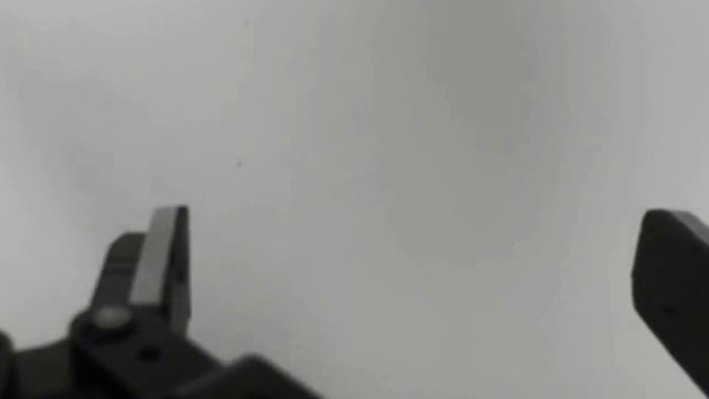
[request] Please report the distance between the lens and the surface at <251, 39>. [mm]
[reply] 356 mm
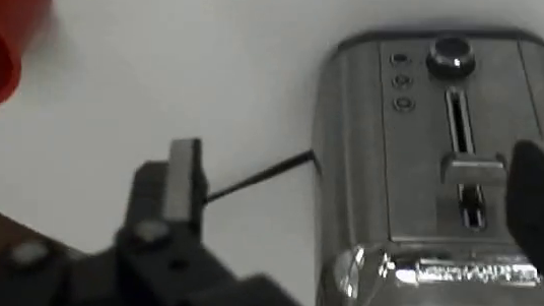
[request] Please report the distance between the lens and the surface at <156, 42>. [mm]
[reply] 505 mm
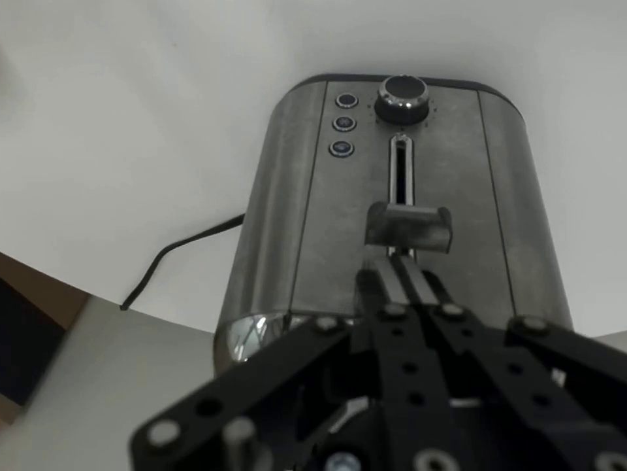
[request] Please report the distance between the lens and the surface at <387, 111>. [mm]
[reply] 247 mm
